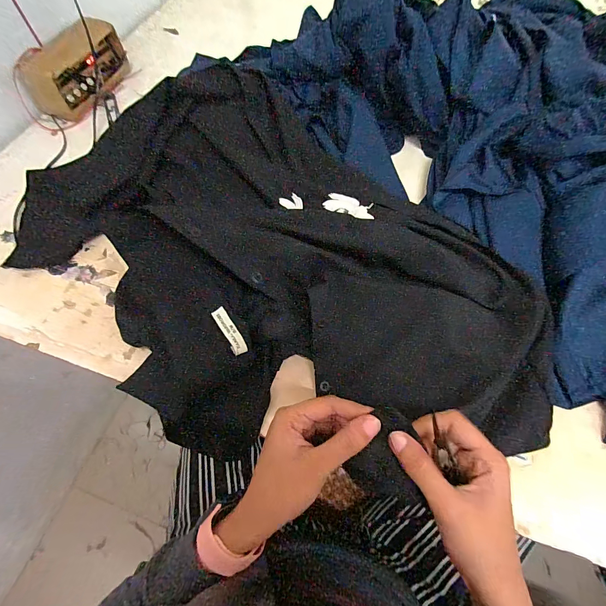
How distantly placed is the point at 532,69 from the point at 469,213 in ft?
0.847

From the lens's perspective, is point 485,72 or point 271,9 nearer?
point 485,72

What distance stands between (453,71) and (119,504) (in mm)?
1303

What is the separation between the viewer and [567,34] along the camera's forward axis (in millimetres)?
537

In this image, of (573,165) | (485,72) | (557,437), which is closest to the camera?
(557,437)

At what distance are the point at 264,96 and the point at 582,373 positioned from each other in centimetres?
57.9

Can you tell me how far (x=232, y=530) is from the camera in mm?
258

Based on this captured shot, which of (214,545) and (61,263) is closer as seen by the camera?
(214,545)

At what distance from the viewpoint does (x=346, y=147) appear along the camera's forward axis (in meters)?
0.509

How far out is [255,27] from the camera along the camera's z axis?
2.475 ft

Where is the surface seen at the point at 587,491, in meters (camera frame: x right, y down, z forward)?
(0.292, 0.194, 0.333)

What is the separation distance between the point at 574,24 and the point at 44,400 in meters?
1.351

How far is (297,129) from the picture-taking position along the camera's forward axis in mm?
517

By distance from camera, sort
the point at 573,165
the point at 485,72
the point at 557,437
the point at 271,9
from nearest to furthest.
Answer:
the point at 557,437 < the point at 573,165 < the point at 485,72 < the point at 271,9

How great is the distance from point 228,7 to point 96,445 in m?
1.226

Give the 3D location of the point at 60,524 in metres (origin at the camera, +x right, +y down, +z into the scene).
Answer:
(-0.675, 0.618, 0.903)

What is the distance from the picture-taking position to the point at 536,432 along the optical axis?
34.1cm

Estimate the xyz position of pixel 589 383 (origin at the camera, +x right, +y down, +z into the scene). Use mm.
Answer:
(322, 90, 364)

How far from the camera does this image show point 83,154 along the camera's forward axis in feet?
1.765

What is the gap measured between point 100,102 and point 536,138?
0.711 meters

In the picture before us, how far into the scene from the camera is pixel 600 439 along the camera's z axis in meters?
0.352

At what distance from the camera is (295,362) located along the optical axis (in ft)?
1.301

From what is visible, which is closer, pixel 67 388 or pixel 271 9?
pixel 271 9
